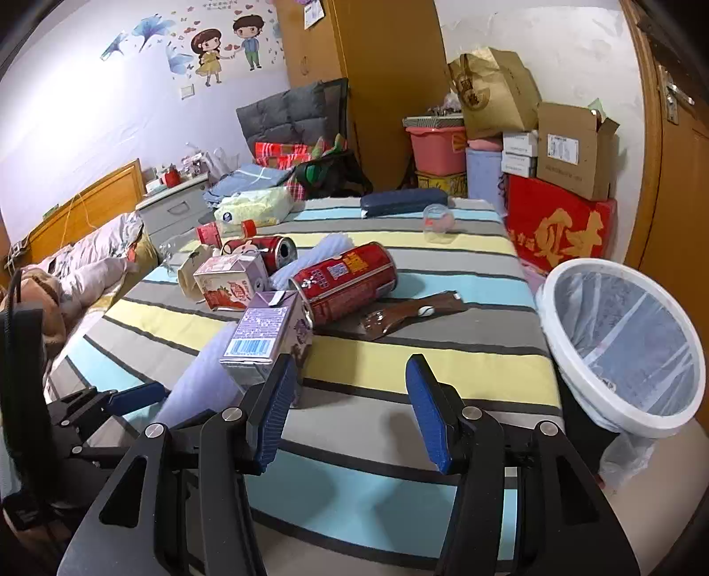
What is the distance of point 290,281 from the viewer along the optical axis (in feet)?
0.715

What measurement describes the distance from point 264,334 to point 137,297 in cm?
34.4

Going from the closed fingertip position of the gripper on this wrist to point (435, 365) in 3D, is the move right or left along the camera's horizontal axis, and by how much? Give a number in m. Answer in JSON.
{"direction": "right", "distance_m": 0.062}

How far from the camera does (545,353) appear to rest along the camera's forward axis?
0.547 feet

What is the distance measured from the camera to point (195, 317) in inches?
10.87

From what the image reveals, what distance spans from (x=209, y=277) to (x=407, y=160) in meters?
1.092

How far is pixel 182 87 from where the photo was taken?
1.062 metres

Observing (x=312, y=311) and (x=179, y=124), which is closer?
(x=312, y=311)

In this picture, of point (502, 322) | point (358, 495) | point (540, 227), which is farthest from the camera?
point (540, 227)

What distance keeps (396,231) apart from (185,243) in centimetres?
31.1

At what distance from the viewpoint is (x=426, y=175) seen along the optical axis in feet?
3.397

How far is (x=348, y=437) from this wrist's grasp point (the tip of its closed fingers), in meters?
0.054

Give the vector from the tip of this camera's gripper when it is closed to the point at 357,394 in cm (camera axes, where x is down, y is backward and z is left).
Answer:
(3.1, -4.5, -0.5)

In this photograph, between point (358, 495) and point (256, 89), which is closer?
point (358, 495)

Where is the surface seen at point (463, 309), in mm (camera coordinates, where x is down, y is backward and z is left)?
(14, -223, -101)

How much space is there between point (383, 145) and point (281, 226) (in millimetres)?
789

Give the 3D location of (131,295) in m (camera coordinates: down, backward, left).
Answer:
(0.003, -0.355, 0.365)

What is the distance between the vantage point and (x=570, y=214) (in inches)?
23.67

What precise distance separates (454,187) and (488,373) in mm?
1025

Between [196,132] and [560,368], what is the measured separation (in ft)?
6.009

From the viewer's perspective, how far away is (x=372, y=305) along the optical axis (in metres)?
0.250

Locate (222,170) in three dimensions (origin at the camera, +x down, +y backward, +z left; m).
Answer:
(-0.677, -1.275, 0.688)

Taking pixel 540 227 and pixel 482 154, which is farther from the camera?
pixel 482 154

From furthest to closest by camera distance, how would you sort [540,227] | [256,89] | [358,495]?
[256,89]
[540,227]
[358,495]

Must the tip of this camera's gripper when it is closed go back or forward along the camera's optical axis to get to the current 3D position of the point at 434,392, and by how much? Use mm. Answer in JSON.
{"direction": "back", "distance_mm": 44}

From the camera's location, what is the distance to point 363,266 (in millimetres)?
222

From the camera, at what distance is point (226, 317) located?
0.879 ft
